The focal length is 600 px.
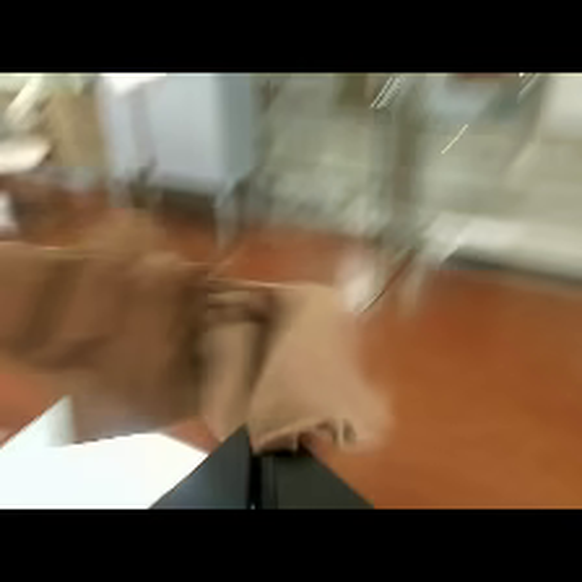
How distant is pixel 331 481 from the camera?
5.73 inches

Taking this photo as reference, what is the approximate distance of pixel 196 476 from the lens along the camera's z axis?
147mm

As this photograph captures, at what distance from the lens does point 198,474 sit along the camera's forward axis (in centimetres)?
14.9
